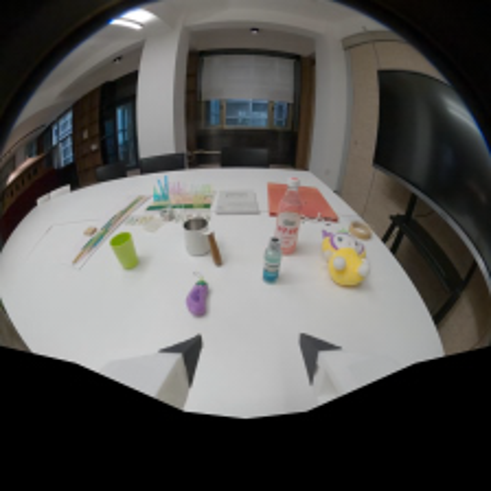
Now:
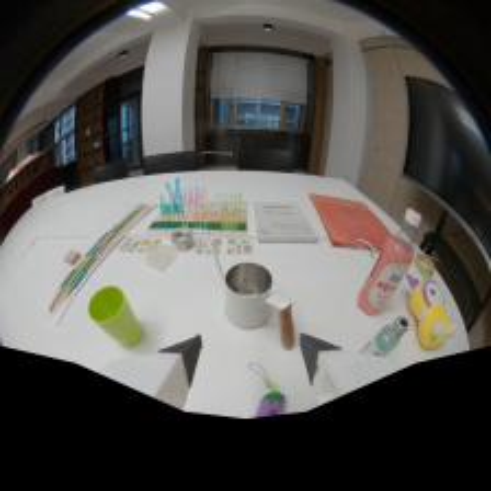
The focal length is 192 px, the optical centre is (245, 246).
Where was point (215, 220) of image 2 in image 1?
[190, 202]
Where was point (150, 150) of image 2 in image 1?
[145, 152]
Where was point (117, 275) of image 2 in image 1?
hidden
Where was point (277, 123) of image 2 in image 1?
[265, 122]
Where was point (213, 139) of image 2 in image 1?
[205, 139]
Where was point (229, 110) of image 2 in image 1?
[219, 111]
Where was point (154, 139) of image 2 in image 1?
[148, 141]
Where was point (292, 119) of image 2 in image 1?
[280, 117]
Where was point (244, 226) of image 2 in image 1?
[208, 205]
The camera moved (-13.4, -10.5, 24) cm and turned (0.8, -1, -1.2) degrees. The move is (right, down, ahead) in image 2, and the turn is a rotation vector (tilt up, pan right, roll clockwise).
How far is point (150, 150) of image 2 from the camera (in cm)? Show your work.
Match in image 1: (145, 152)
Lens distortion: too large to triangulate
Estimated depth ≈ 220.4 cm
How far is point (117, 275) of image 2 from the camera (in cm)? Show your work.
Match in image 1: hidden, so can't triangulate
Estimated depth ≈ 38.5 cm
